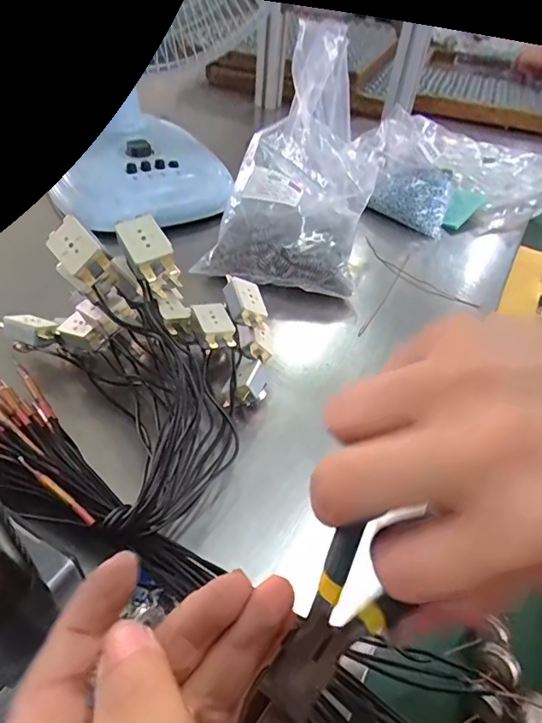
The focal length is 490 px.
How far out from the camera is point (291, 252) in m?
0.511

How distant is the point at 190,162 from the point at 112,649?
60.2cm

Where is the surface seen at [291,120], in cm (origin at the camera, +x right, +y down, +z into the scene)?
(2.5, -30.3, 61.8)

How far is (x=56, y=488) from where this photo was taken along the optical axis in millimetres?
296

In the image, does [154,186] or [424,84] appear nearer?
[154,186]

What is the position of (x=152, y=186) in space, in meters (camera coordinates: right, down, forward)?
(-0.143, -0.211, 0.594)

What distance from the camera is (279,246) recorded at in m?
0.512

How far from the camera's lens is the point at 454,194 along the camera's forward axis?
67.3 cm

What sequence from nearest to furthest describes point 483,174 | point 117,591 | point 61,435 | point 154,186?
point 117,591
point 61,435
point 154,186
point 483,174

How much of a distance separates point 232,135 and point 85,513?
97.0 cm

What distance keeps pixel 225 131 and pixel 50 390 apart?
82.3 centimetres

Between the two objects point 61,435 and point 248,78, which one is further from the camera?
point 248,78

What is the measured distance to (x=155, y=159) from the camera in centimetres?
60.9

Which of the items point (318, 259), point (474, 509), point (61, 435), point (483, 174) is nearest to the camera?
point (474, 509)

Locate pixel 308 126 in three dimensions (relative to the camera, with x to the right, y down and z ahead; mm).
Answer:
(46, -289, 606)

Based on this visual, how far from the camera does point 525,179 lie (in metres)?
0.744

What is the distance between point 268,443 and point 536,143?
2.567ft

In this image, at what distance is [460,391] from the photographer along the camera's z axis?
0.464 feet

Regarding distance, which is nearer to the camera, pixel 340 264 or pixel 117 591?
pixel 117 591

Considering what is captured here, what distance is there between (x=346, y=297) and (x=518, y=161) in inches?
19.42

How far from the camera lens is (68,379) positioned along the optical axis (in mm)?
458

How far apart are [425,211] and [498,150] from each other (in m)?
0.305

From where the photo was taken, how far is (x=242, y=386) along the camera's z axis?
0.383 metres
